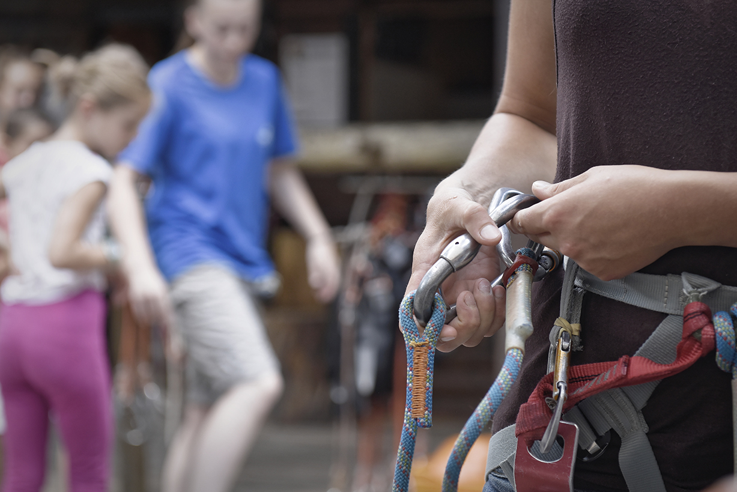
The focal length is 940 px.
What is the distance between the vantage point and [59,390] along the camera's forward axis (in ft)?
9.20

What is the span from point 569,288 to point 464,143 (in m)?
4.99

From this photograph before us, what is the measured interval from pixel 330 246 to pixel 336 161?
3027mm

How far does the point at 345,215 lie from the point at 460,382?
1612mm

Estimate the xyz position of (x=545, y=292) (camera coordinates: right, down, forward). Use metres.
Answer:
(0.21, 0.05, 1.11)

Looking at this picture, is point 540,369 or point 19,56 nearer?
point 540,369

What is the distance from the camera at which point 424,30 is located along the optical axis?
7.60 meters

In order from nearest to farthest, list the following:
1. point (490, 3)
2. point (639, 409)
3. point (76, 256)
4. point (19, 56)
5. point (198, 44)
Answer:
point (639, 409) → point (76, 256) → point (198, 44) → point (19, 56) → point (490, 3)

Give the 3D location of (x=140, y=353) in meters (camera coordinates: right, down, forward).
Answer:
(-0.98, 0.46, 4.05)

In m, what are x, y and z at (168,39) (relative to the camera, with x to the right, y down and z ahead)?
(-1.81, -1.87, 8.48)

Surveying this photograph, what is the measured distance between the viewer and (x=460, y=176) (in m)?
1.15

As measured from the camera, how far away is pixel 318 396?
22.0ft

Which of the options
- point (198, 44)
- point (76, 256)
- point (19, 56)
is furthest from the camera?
point (19, 56)

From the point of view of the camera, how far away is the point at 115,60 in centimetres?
303

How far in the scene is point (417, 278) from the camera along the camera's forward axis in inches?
41.1

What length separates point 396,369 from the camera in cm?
433

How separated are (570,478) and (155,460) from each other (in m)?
5.06

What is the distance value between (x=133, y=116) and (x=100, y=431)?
3.23 ft

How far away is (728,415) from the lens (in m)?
0.94

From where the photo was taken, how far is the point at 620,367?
0.94 m

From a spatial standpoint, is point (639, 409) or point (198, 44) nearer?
point (639, 409)

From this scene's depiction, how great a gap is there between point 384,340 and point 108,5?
5.06 meters

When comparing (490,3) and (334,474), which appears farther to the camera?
(490,3)
